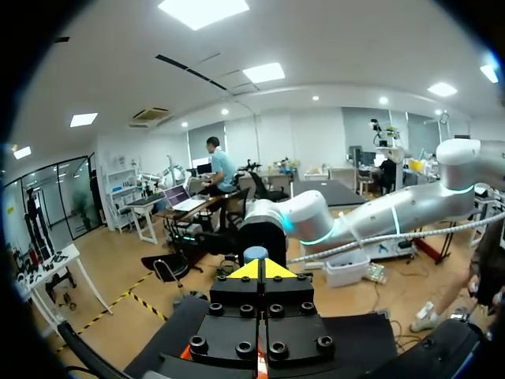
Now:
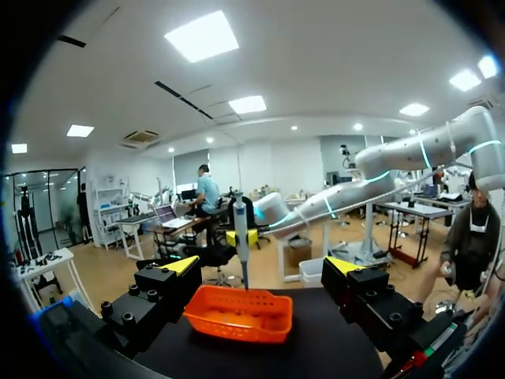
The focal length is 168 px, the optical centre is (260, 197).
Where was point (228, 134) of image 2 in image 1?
[244, 105]
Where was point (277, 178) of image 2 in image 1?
[297, 150]
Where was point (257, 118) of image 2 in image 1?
[275, 87]
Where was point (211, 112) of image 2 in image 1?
[223, 82]
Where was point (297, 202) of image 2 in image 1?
[319, 178]
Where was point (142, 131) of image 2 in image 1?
[150, 109]
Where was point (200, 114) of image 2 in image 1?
[211, 86]
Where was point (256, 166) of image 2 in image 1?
[276, 137]
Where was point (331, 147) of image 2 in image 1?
[353, 119]
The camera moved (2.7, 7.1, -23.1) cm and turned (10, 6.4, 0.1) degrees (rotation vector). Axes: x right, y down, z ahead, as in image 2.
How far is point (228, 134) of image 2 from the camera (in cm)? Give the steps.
Same point in image 1: (244, 105)
Lens distortion: too large to triangulate
Depth by eye ≈ 417.0 cm
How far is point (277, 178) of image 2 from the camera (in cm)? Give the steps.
Same point in image 1: (297, 150)
Lens distortion: small
Without the rotation = (297, 150) rotated by (-10, -6.4, -0.1) degrees = (277, 181)
Parallax in y = 181 − 178 = 3 px, too small to triangulate
Depth by eye ≈ 503.9 cm
